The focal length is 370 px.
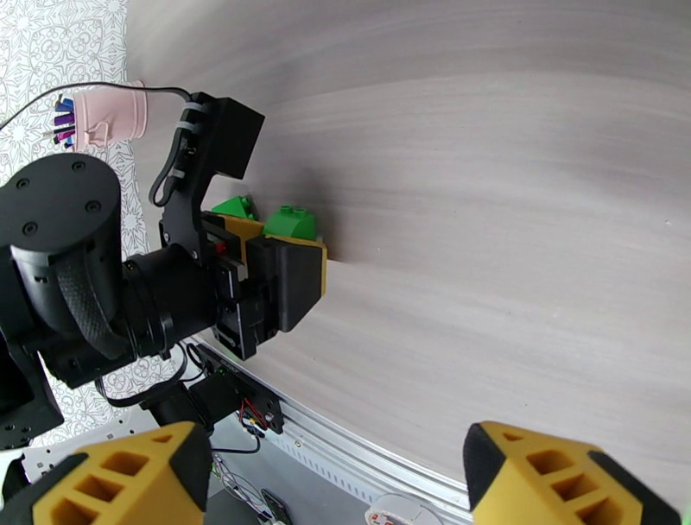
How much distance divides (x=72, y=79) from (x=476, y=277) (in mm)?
705

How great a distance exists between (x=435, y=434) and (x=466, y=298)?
126 mm

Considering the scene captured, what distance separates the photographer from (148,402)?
0.372 metres

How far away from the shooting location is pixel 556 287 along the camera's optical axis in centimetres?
16.4

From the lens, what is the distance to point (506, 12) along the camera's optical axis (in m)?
0.129

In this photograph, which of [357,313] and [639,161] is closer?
[639,161]

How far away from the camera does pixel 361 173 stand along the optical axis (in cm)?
22.6

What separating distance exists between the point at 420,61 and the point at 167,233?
18.3 cm

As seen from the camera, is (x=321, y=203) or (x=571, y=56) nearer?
(x=571, y=56)

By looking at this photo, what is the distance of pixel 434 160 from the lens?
0.189 metres

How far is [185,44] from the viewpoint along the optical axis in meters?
0.315

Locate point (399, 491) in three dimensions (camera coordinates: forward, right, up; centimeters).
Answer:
(31.7, 6.0, -23.1)

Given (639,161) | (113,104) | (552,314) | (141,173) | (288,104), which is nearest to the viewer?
(639,161)

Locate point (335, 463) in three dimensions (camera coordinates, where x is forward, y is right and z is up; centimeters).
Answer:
(37.9, -0.7, -22.8)

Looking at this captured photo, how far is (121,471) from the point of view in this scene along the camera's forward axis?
0.065 meters

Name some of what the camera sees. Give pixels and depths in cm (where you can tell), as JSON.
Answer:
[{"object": "loose green brick", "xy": [233, 207]}, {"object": "pink cup", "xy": [113, 116], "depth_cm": 38.3}, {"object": "rounded green brick", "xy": [291, 224], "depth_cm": 25.7}]

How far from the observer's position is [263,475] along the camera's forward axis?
577mm

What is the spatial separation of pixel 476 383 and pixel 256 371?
11.28 inches
